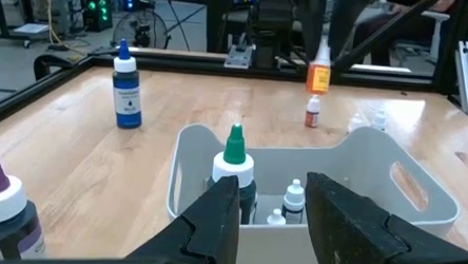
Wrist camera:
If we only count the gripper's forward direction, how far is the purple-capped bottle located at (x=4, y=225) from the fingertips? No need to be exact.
Roughly 0.06 m ahead of the tips.

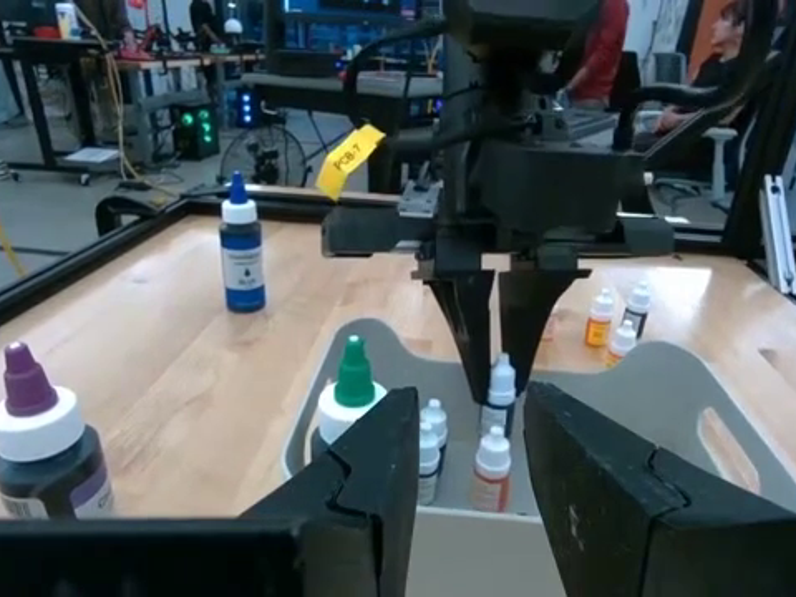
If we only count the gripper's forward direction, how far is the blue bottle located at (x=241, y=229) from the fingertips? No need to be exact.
Roughly 0.33 m ahead of the tips.

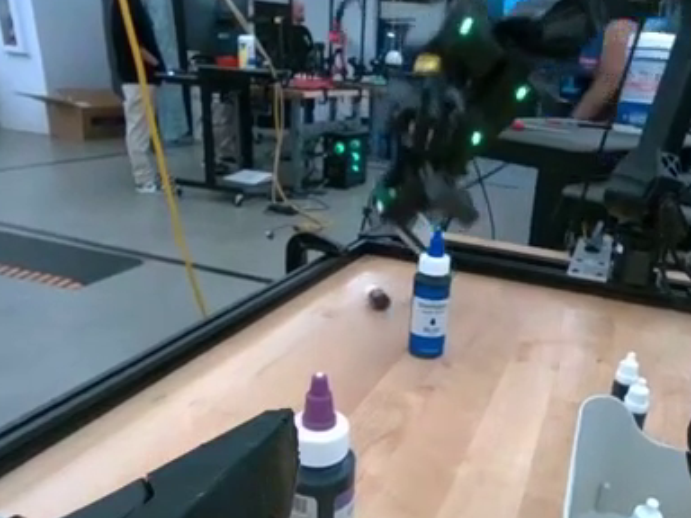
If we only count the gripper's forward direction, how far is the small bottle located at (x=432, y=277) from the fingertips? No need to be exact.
Roughly 0.38 m ahead of the tips.

